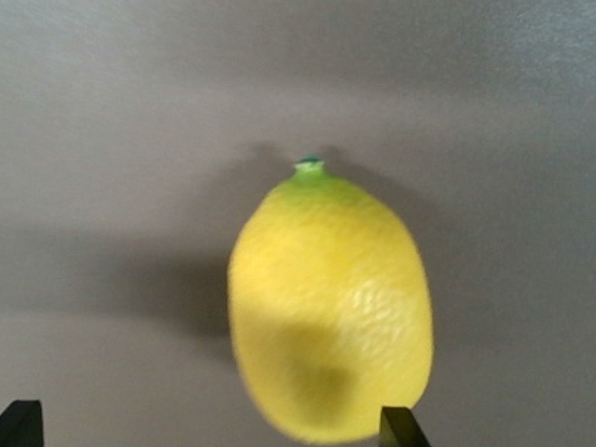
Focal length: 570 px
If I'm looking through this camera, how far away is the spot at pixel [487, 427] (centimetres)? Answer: 24.6cm
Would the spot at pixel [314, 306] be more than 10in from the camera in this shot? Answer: No
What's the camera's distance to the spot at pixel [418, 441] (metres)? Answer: 0.132m
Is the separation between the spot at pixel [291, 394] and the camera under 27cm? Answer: Yes
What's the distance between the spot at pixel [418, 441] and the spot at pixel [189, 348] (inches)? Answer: 4.5in
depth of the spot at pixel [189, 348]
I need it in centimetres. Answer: 22.3cm
